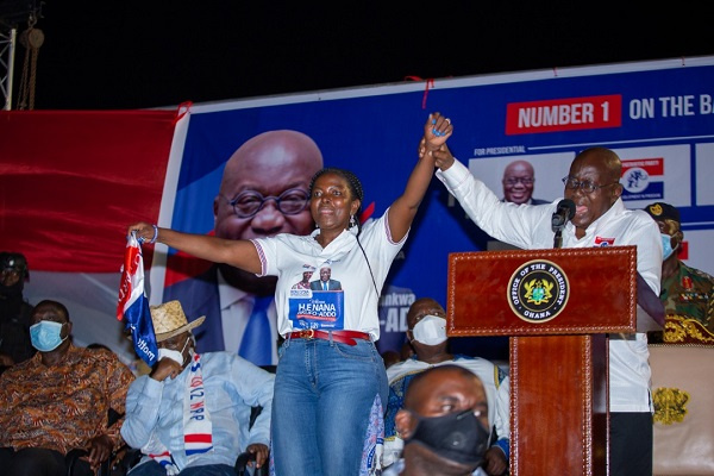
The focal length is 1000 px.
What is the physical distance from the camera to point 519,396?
3.48 m

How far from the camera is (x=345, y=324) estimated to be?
13.9 feet

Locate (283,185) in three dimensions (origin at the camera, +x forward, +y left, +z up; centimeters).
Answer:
(772, 56, 41)

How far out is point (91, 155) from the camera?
8352mm

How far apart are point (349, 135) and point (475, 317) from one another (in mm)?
4134

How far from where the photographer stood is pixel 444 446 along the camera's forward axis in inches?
106

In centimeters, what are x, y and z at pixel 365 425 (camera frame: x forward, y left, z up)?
(413, -4, -77)

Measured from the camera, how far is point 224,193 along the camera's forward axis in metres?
7.84

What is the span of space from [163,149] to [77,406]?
2.64m

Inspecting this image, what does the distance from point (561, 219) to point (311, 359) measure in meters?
1.18

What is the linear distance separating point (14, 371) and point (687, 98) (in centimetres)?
473

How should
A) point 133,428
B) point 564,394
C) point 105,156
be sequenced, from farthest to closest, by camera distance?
point 105,156
point 133,428
point 564,394

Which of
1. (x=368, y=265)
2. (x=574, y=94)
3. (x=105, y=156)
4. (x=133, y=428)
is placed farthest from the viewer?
(x=105, y=156)

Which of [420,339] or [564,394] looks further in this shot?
[420,339]

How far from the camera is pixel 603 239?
170 inches

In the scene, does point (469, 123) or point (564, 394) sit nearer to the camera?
point (564, 394)

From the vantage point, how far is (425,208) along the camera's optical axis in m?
7.19

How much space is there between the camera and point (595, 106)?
6797 millimetres

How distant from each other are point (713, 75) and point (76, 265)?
5100 millimetres

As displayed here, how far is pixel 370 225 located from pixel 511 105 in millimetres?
2854

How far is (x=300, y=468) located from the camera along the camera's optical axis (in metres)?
4.07

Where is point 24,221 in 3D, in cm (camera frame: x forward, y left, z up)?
(845, 281, 14)

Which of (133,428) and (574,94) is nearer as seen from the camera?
(133,428)
